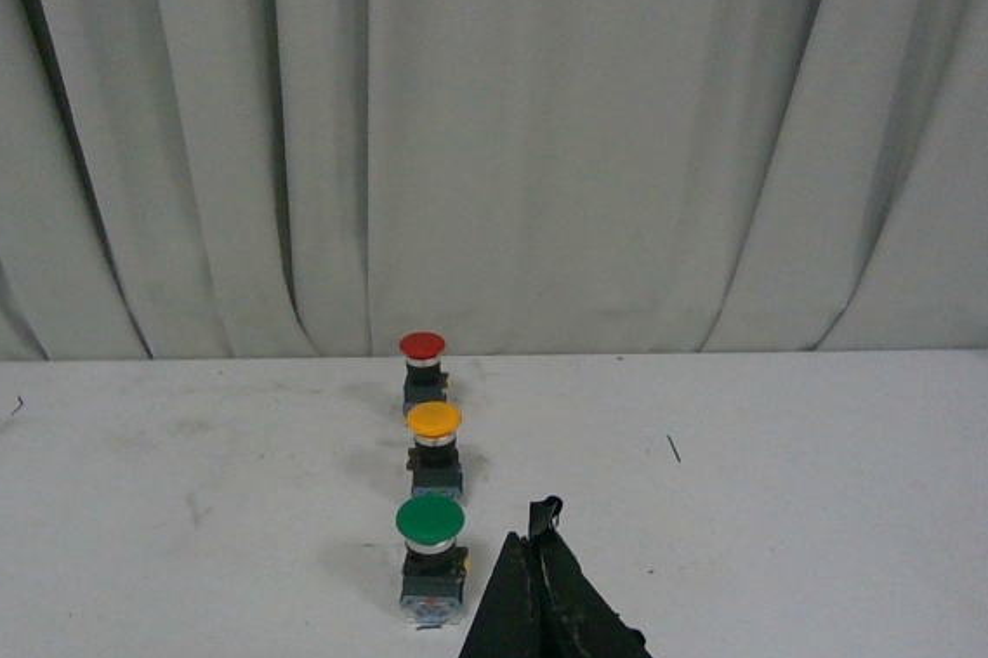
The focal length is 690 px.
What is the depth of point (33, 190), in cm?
59.7
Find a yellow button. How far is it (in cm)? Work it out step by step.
Pixel: (431, 421)
Endpoints: (407, 420), (461, 420)
Size in pixels = 461 - 407 = 54 px
Physical size ≈ 3.7 cm
Distance from the camera = focal length * physical size / size in pixels = 690 * 3.7 / 54 = 47.3 cm
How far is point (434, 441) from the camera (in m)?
0.470
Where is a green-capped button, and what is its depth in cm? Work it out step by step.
Pixel: (431, 519)
Endpoints: (396, 520), (462, 520)
Size in pixels = 462 - 396 = 66 px
Physical size ≈ 3.7 cm
Distance from the camera = focal length * physical size / size in pixels = 690 * 3.7 / 66 = 38.7 cm
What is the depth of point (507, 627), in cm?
7.9
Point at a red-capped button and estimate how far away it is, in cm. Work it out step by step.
Pixel: (419, 346)
Endpoints: (400, 346), (445, 346)
Size in pixels = 445 - 400 = 45 px
Physical size ≈ 3.7 cm
Distance from the camera = focal length * physical size / size in pixels = 690 * 3.7 / 45 = 56.7 cm
